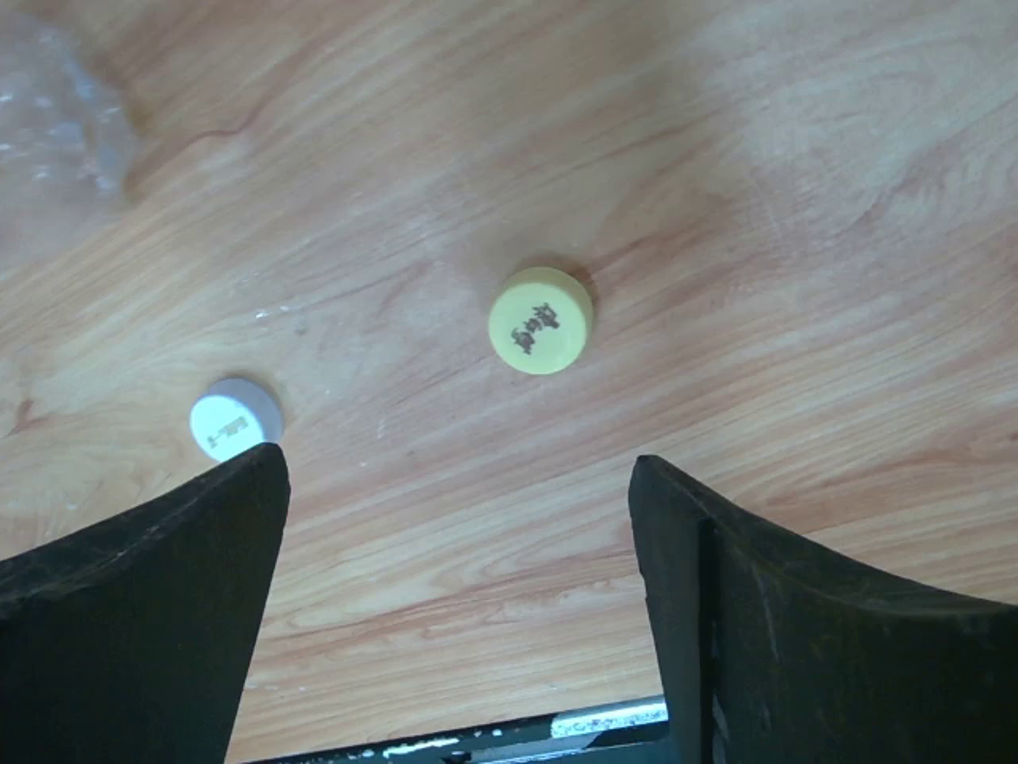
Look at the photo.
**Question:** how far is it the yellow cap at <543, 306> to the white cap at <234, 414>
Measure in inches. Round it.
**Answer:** 5 in

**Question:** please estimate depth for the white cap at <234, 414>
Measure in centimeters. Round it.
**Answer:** 23 cm

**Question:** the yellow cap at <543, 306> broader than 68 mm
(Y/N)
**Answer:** N

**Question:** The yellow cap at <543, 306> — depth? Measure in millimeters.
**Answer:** 192 mm

